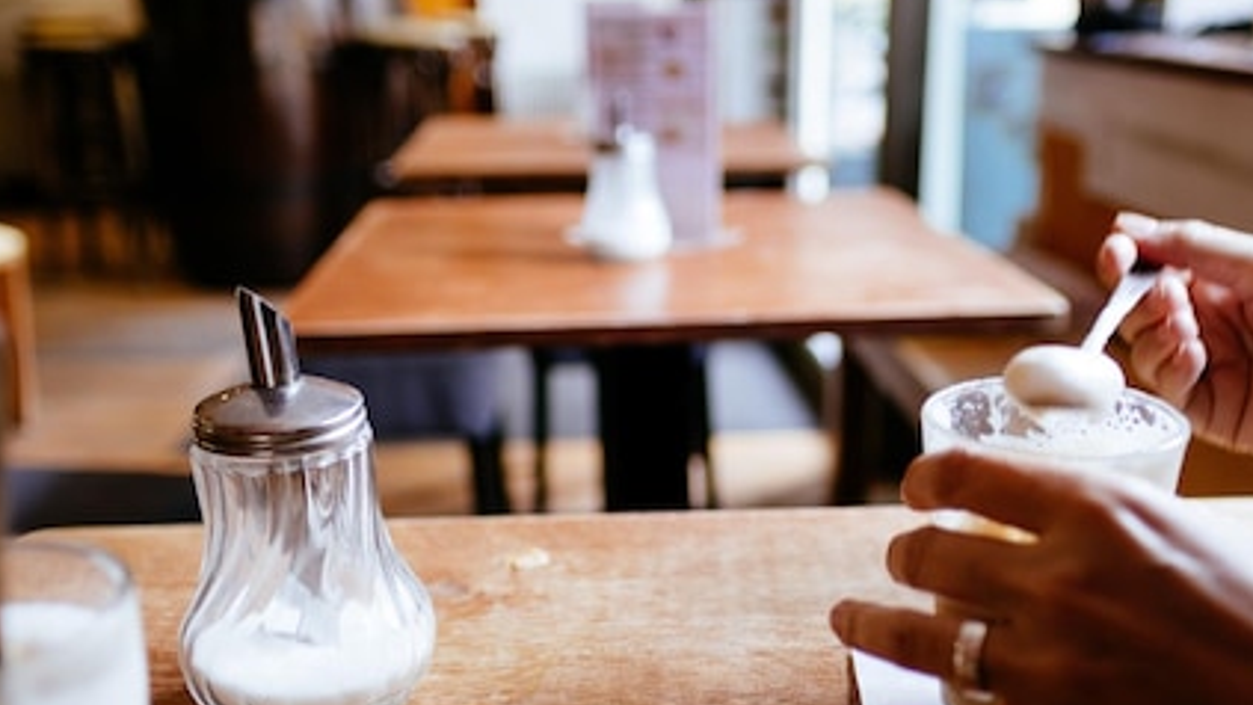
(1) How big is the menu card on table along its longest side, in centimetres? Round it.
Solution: 21 centimetres.
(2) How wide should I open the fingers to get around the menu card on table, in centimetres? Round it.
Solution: 11 centimetres.
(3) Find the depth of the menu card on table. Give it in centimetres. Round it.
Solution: 141 centimetres.
